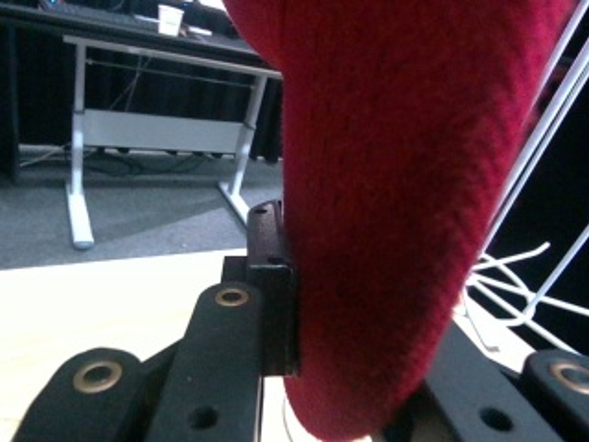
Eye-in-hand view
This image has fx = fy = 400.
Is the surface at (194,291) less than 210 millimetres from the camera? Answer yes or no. No
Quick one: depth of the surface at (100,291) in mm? 438
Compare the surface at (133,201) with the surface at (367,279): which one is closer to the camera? surface at (367,279)
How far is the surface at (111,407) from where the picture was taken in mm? 50
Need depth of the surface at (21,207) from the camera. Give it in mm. 1448
